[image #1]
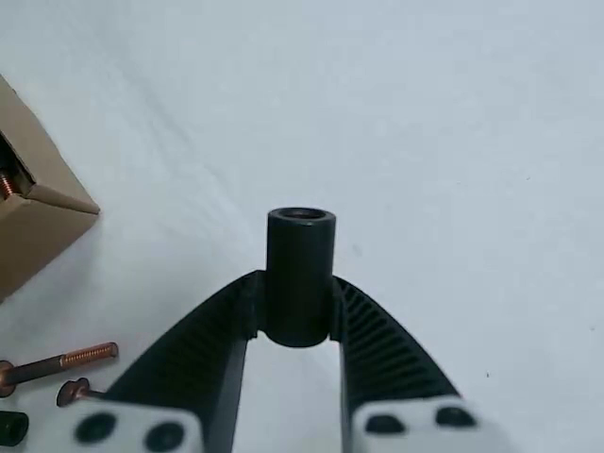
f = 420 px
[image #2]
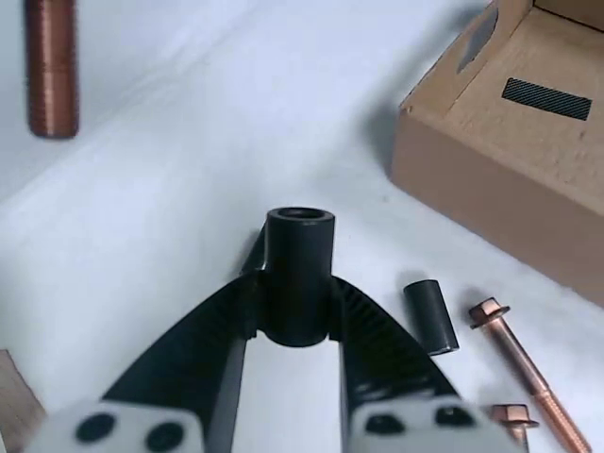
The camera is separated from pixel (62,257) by 0.247 meters.
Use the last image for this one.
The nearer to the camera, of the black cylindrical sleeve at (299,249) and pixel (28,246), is the black cylindrical sleeve at (299,249).
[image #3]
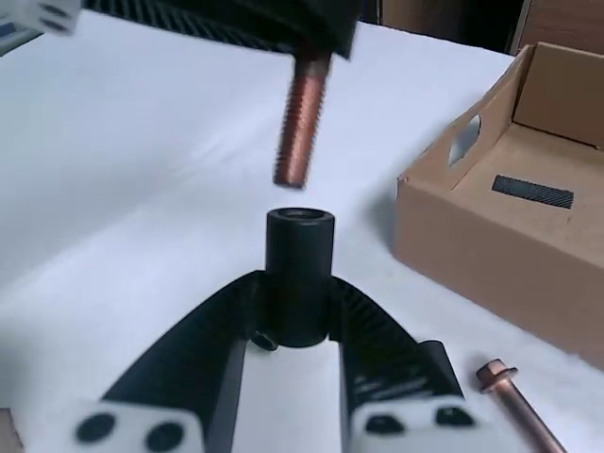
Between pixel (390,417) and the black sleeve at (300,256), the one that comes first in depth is pixel (390,417).
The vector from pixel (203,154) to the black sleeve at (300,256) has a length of 0.268 meters.
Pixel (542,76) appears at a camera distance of 0.325 meters.
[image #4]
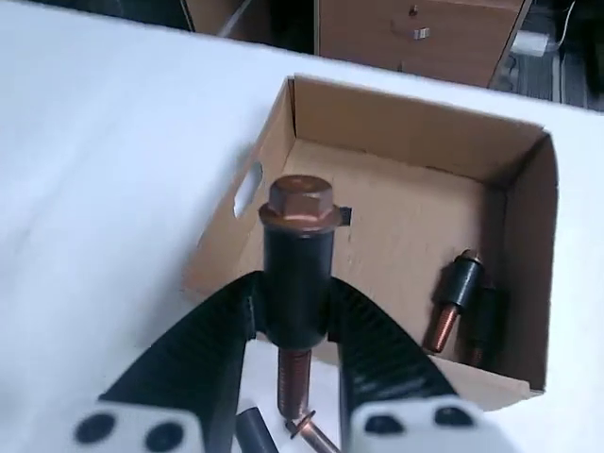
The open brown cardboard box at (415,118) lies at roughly 0.324 meters from the camera.
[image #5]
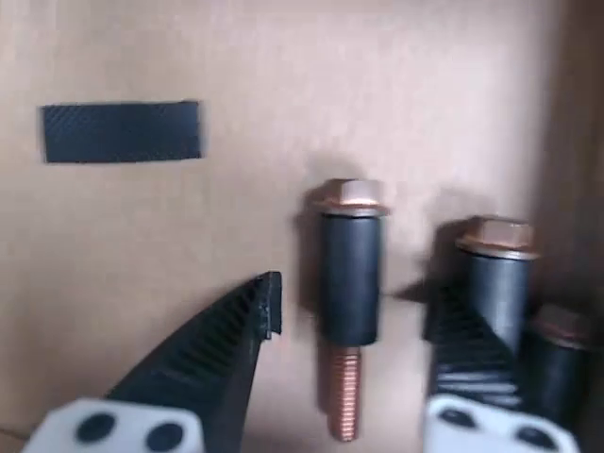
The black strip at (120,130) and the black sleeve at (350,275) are 0.081 meters apart.
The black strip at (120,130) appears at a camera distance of 0.128 meters.
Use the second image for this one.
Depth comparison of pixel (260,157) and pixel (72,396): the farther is pixel (260,157).
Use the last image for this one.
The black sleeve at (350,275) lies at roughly 0.119 meters from the camera.
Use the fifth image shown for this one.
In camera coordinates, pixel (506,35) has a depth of 0.124 meters.
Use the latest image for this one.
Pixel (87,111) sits 0.128 meters from the camera.
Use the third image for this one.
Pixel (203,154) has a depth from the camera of 0.370 meters.
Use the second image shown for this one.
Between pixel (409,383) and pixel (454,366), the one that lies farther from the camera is pixel (454,366).
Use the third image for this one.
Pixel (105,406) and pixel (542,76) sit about 0.358 meters from each other.
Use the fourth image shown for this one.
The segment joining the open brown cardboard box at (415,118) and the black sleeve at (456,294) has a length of 0.135 meters.
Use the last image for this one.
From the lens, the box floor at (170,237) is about 0.132 meters away.
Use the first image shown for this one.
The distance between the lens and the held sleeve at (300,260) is 0.123 meters.
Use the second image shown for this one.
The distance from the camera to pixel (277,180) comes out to 0.260 meters.
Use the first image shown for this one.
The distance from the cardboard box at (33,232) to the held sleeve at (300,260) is 0.176 meters.
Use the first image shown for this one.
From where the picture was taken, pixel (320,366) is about 0.239 meters away.
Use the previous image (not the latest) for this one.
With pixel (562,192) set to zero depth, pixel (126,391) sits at -0.265 meters.
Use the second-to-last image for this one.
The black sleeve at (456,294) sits 0.283 meters from the camera.
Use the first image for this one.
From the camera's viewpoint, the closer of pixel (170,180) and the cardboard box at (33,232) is the cardboard box at (33,232).
